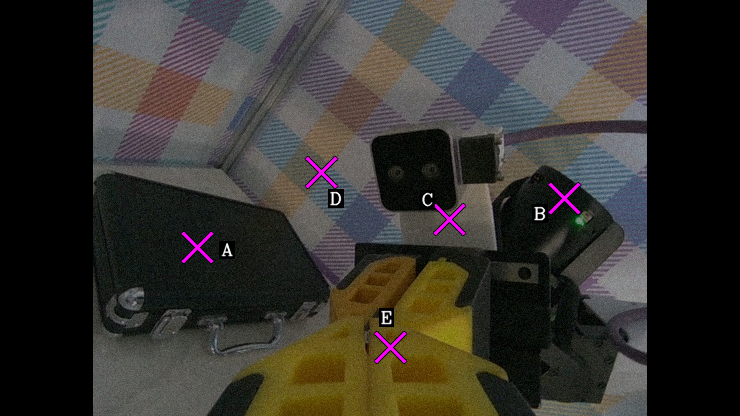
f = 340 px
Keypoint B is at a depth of 21 cm.
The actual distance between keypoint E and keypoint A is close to 41 cm.
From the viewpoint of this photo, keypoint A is 42 cm away.
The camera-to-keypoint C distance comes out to 18 cm.
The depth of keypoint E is 7 cm.
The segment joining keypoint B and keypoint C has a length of 8 cm.
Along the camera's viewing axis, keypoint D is 76 cm out.
